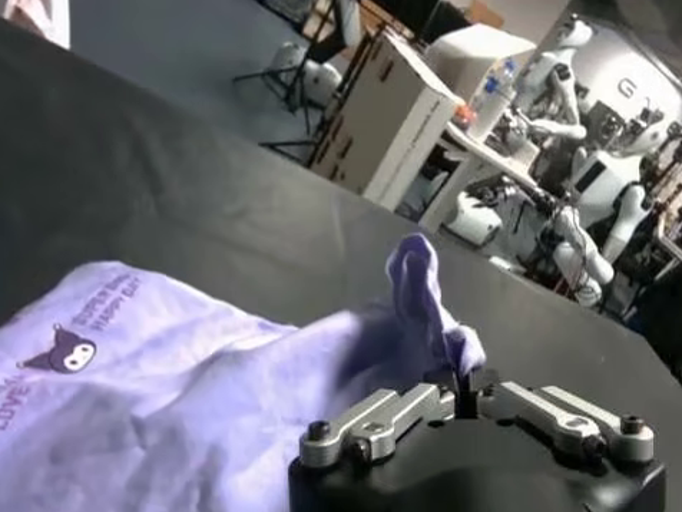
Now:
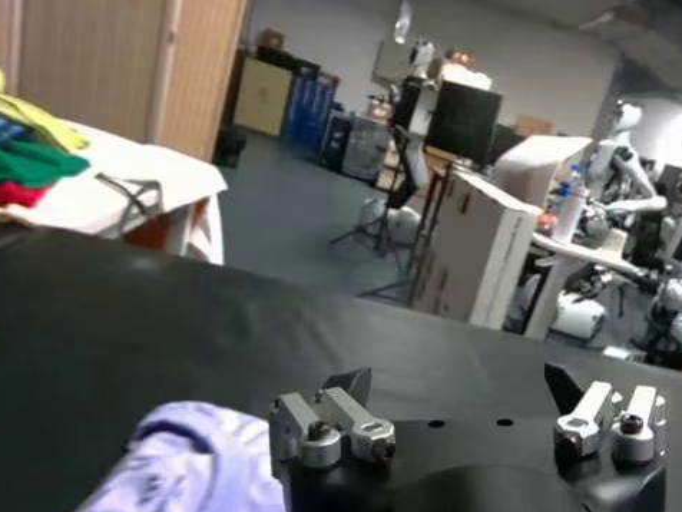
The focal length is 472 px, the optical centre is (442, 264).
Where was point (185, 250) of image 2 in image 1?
[10, 13]
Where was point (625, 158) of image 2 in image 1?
[562, 77]
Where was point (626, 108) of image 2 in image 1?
[579, 24]
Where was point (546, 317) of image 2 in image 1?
[442, 212]
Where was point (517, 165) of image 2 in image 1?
[455, 50]
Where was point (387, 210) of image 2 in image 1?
[306, 60]
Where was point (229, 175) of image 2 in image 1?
out of view
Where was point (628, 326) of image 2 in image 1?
[518, 243]
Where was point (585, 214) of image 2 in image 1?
[508, 122]
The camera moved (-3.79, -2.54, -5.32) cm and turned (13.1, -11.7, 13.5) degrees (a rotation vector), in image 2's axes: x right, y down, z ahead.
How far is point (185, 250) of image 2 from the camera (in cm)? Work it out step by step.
In image 1: (10, 13)
Lens distortion: small
Without the rotation = (10, 13) rotated by (-13.1, 11.7, -13.5) degrees = (155, 236)
Parallax in x = 155 − 185 = -30 px
Pixels from centre = 155 − 442 = -287 px
Depth = (focal length × move right − pixels from centre × move ahead) ÷ parallax = (472 × (-3.79) − (-287) × (-5.32)) ÷ (-30) = (-1788.88 − 1526.84) ÷ (-30) = -3315.72 ÷ (-30) = 110.5 cm
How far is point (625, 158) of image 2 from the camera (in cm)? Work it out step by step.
In image 1: (562, 77)
Lens distortion: small
Without the rotation = (562, 77) rotated by (-13.1, 11.7, -13.5) degrees = (623, 151)
Parallax in y = 151 − 158 = -7 px, too small to triangulate
Depth by eye ≈ 283.4 cm
